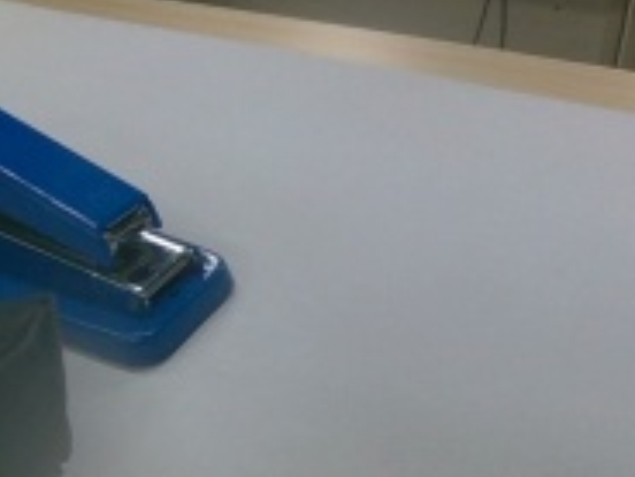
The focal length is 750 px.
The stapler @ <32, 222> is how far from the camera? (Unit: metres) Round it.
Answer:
0.23 m
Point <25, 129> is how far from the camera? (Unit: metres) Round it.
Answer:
0.24 m
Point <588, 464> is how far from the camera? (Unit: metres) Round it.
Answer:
0.18 m
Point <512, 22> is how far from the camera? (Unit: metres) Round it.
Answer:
1.43 m
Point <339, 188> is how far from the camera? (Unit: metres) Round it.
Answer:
0.29 m
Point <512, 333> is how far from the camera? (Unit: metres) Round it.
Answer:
0.22 m
